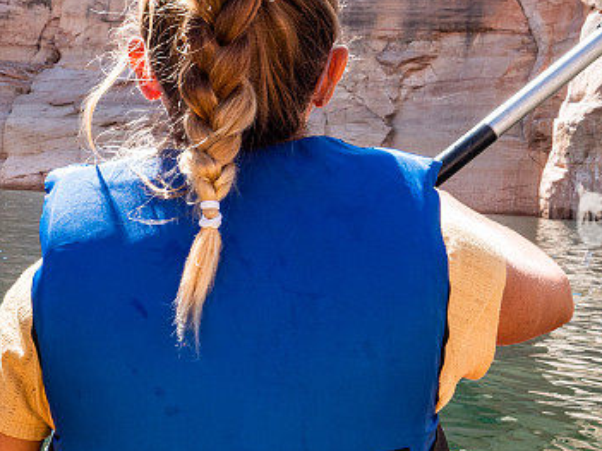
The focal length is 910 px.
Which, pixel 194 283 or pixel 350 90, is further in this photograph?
pixel 350 90

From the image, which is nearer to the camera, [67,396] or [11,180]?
[67,396]

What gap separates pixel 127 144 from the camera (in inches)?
55.3

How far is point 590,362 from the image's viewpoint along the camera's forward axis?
5803mm

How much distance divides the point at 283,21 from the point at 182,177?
0.81ft

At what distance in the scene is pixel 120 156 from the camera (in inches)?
51.3

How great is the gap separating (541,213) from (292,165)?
27.2 meters

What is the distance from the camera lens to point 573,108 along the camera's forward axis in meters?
25.2

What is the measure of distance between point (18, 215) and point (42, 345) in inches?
683

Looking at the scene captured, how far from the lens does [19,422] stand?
114 centimetres

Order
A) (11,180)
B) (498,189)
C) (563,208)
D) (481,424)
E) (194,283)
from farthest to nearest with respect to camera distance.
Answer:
1. (11,180)
2. (498,189)
3. (563,208)
4. (481,424)
5. (194,283)

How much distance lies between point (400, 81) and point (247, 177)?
3184 centimetres

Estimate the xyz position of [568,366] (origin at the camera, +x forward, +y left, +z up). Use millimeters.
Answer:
(5743, -1672, -879)

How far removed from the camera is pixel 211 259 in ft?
3.46

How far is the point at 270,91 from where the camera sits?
1.22m

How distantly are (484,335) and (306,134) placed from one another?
0.38 meters

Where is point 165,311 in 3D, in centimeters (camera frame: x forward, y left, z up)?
(107, 16, -10)

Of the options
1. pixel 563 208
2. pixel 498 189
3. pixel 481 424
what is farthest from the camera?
pixel 498 189

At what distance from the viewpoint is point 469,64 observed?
31729mm

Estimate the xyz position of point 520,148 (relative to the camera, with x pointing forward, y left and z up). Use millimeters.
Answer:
(29768, -7137, 2528)

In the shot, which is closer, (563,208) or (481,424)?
(481,424)

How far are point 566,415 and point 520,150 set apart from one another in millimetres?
26040

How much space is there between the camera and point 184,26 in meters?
1.19
